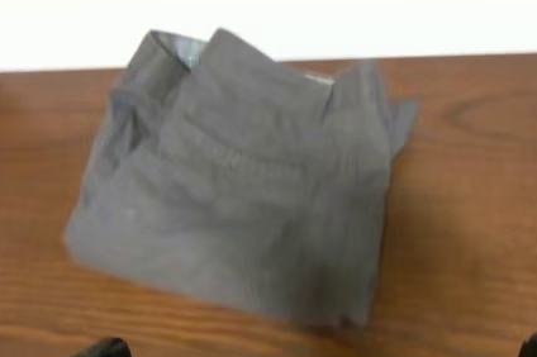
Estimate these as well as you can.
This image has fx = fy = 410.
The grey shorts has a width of 26.8 centimetres.
